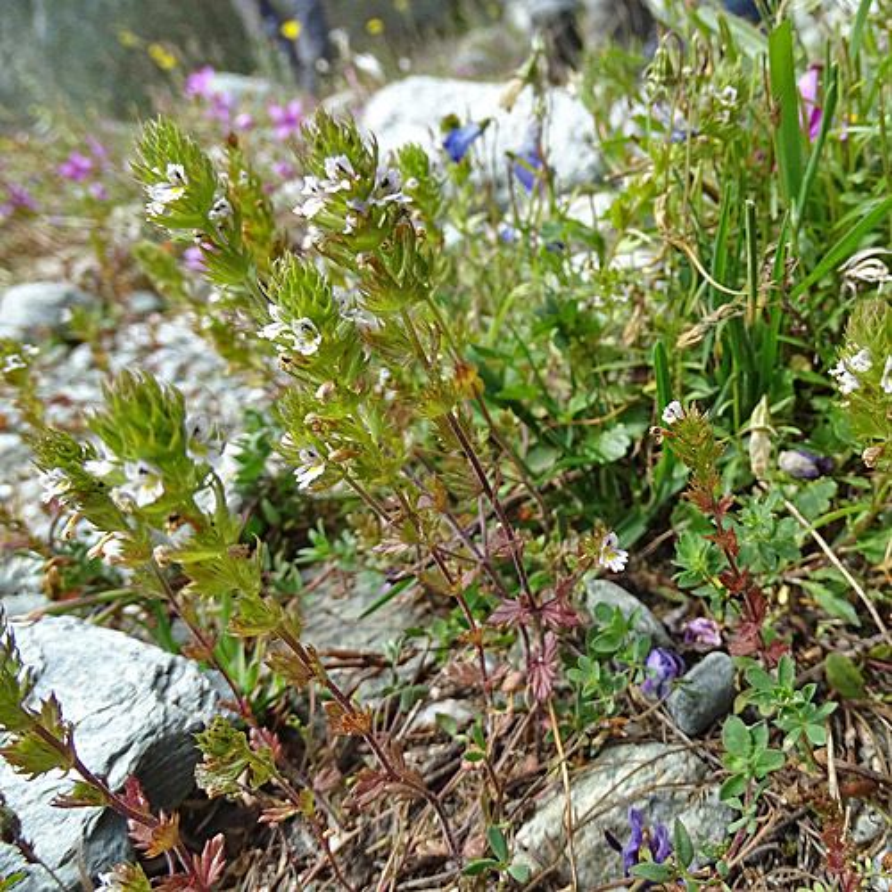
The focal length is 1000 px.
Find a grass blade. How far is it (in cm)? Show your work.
Pixel: (787, 109)
Edges: (780, 24), (792, 202)
Apparent span = √((792 − 780)² + (202 − 24)²) = 178 px
True span ≈ 5.9 cm
Depth = focal length × true span ÷ apparent span = 1000 × 5.9 ÷ 178 = 33.1 cm
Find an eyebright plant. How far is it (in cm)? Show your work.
Pixel: (725, 536)
Edges: (677, 402), (771, 662)
Apparent span = √((771 − 677)² + (662 − 402)²) = 276 px
True span ≈ 7.4 cm
Depth = focal length × true span ÷ apparent span = 1000 × 7.4 ÷ 276 = 26.8 cm
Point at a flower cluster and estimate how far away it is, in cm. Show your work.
Pixel: (355, 191)
Edges: (295, 207), (411, 184)
Apparent span = √((411 − 295)² + (207 − 184)²) = 118 px
True span ≈ 2.9 cm
Depth = focal length × true span ÷ apparent span = 1000 × 2.9 ÷ 118 = 24.6 cm
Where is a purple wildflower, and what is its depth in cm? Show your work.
Pixel: (528, 157)
Edges: (523, 186), (536, 122)
Apparent span = √((536 − 523)² + (186 − 122)²) = 65 px
True span ≈ 2.8 cm
Depth = focal length × true span ÷ apparent span = 1000 × 2.8 ÷ 65 = 43.1 cm
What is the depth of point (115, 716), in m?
0.307
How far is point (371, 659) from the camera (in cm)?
34.5
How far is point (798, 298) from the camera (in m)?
0.342
